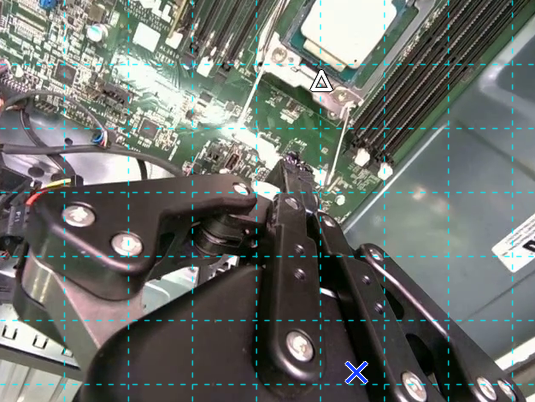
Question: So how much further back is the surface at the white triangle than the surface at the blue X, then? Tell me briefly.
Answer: Looks like 0.134 m.

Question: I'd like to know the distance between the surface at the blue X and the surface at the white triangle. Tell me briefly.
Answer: ~0.174 m

